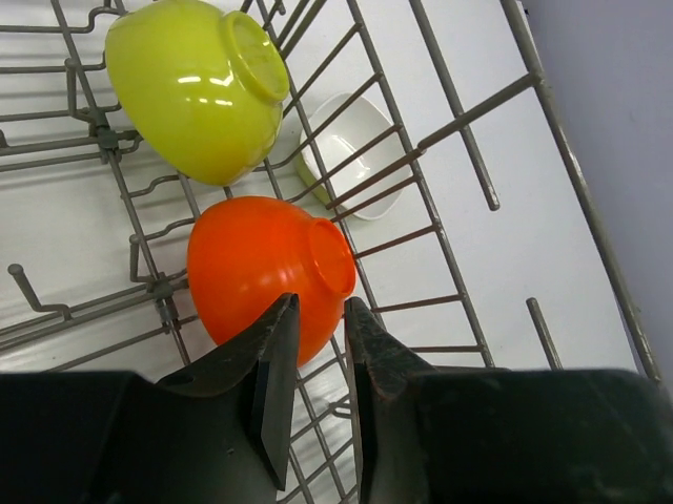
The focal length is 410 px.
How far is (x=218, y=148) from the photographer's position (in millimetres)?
223

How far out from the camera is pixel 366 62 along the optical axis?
436 millimetres

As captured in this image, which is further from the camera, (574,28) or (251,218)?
(574,28)

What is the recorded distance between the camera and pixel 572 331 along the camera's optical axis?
0.550m

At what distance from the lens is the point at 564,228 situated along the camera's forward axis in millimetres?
585

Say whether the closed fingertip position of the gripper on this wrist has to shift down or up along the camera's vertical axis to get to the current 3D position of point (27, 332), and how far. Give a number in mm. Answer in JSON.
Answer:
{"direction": "down", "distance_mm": 26}

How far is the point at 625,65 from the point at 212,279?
688mm

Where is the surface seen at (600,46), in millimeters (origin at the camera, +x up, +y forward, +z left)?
(319, 615, -395)

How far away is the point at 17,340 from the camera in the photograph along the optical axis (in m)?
0.222

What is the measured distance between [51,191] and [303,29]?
184mm

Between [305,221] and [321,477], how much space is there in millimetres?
201

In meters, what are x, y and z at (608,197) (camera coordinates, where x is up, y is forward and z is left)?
(0.095, 0.646, -0.426)

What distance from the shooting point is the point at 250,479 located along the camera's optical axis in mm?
79

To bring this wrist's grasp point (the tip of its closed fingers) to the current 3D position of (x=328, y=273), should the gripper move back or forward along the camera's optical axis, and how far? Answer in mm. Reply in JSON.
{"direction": "forward", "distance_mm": 67}

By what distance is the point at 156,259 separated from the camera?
277 mm

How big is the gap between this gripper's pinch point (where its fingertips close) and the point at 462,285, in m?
0.096

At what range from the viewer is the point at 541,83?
144 millimetres

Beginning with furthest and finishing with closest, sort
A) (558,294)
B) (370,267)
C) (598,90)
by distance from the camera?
1. (598,90)
2. (558,294)
3. (370,267)

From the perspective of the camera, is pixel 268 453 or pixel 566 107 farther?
pixel 566 107

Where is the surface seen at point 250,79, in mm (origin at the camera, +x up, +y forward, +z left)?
(94, 215, 47)

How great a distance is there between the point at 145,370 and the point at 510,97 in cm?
25.0

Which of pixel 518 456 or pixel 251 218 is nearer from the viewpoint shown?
pixel 518 456

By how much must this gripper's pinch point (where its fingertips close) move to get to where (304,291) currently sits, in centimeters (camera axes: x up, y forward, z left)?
(-0.1, 5.7, 1.2)

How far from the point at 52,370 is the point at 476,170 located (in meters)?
0.254

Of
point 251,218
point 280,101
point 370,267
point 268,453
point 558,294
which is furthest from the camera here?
point 558,294

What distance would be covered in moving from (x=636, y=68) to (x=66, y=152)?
2.340 ft

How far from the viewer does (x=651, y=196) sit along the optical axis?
601 millimetres
